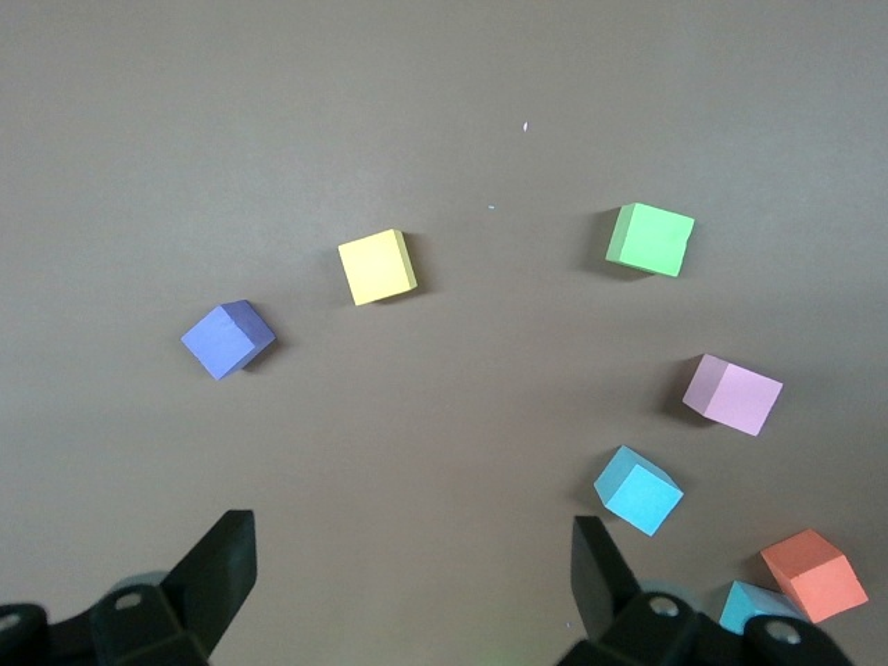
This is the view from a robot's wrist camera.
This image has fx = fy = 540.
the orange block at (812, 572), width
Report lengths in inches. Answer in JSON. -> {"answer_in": 2.9}
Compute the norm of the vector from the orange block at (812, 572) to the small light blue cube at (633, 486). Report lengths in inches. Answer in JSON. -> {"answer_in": 8.5}
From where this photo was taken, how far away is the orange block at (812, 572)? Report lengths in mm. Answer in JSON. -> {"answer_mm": 571}
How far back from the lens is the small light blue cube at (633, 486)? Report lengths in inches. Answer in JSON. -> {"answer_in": 22.3}
